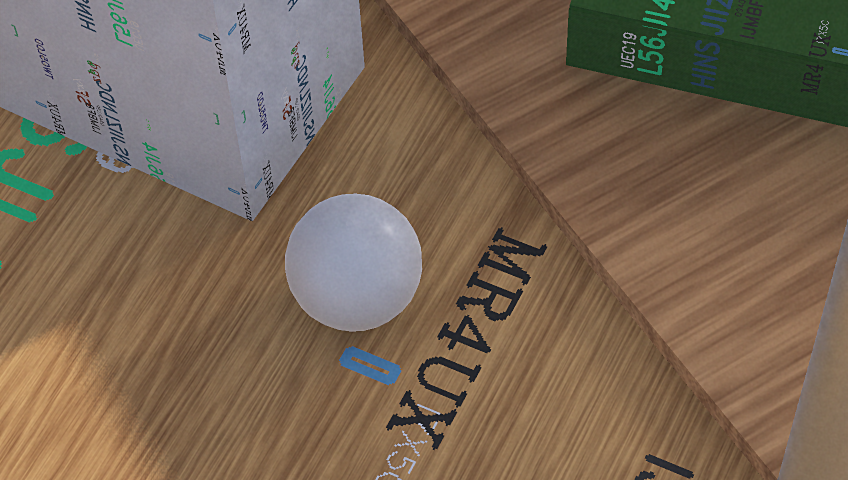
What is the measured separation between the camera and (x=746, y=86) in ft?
1.95

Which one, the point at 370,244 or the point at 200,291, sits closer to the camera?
the point at 370,244

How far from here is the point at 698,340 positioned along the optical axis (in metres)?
0.55

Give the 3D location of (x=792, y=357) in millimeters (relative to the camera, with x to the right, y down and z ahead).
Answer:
(105, 34, 548)

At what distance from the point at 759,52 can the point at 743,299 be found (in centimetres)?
7.7

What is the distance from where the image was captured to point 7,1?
56.1 centimetres

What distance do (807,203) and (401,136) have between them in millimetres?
128

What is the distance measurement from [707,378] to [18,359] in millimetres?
201

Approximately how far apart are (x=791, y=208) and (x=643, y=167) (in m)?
0.05

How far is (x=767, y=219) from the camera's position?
576 millimetres

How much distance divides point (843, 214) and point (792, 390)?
0.210 ft

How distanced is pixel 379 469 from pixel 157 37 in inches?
5.35

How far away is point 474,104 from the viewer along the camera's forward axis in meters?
0.60

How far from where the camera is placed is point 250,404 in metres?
0.55

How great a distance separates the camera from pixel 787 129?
59.4 centimetres

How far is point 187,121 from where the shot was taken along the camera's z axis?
56.1 centimetres

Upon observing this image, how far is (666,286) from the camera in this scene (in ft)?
1.85

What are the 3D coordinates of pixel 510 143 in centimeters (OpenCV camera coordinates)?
(2.7, -3.0, 59.4)

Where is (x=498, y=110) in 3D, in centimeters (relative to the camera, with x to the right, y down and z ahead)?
(2.3, -4.1, 60.2)

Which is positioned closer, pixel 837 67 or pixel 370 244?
pixel 370 244
